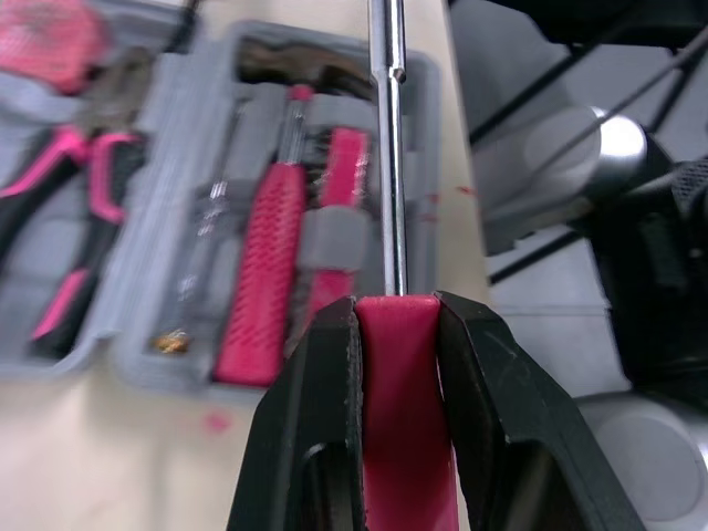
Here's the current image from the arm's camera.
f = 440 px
Kindly provide the distance between point [464, 316] and the screwdriver at [398, 365]. Measure in inches. Number only.
0.7
How far does point [550, 199] lie from the point of view of this shot (inches)? Number only.
13.7
Camera distance of the screwdriver at [398, 365] (inches)? Number only.
3.3
Say the depth of point [94, 189]. Measure in inches. Number only.
6.8
Say the depth of point [289, 302]. Measure in inches. Number only.
6.7
How distant is point [92, 458] from point [289, 302] (inches)? Number only.
3.5
